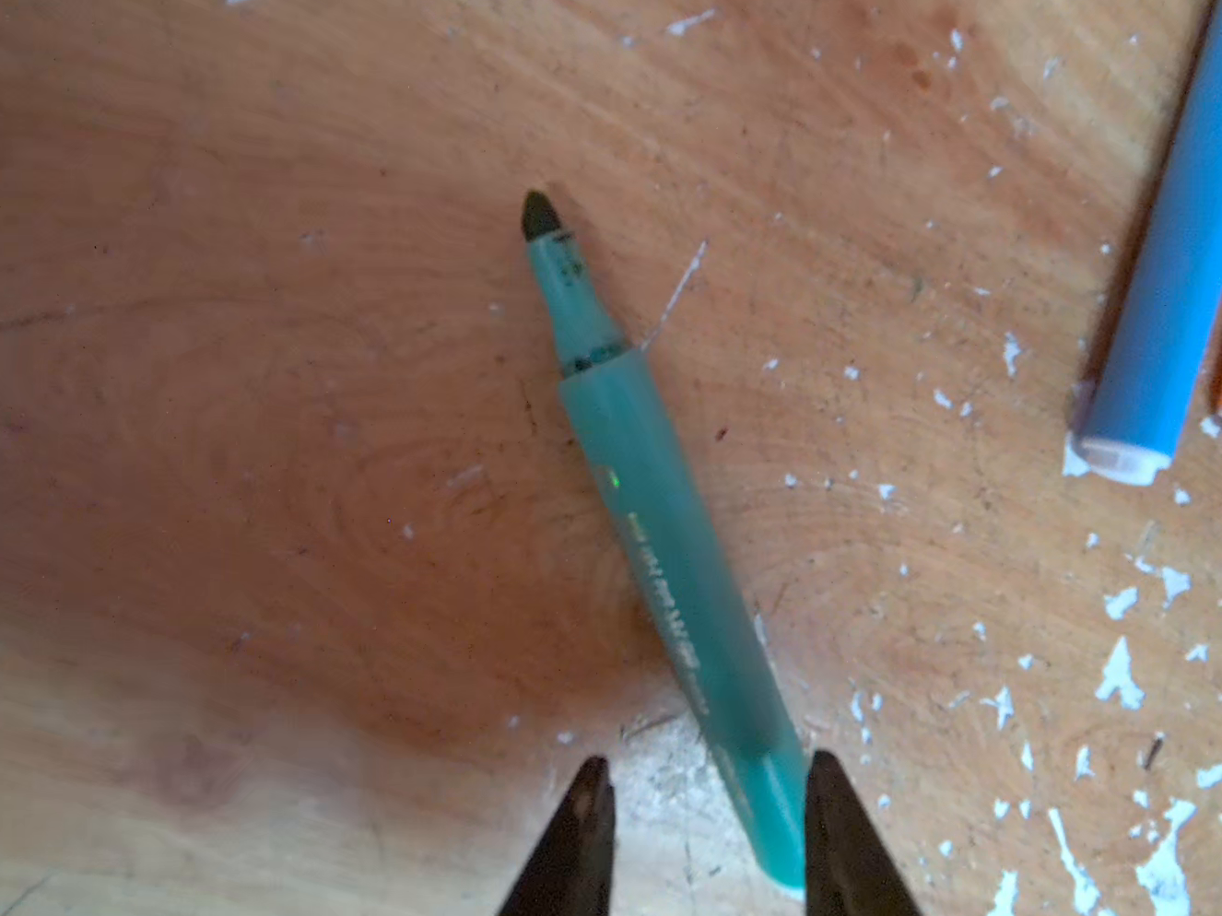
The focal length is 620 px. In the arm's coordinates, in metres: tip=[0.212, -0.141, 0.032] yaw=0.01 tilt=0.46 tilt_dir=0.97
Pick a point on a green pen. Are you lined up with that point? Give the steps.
Green pen: at (660, 535)
Spot straight below the gripper: (659, 716)
Gap right in the image ≈ -0.002 m
Gap up in the image ≈ 0.035 m
Image right, in the arm's axes = (cos(yaw), sin(yaw)) = (cos(0.01), sin(0.01)) = (1.000, 0.010)
Image up, in the arm's axes = (-sin(yaw), cos(yaw)) = (-0.010, 1.000)
Move = gap right × image right + gap up × image up = -0.002 × (1.000, 0.010) + 0.035 × (-0.010, 1.000) = (-0.002, 0.035) m
Target = tip + move = (0.212, -0.141) + (-0.002, 0.035) = (0.210, -0.106) m
Length of the move = √((-0.002)² + 0.035²) = 0.035 m
Lined up (within 0.02 m)? 0.035 ≥ 0.02, so no
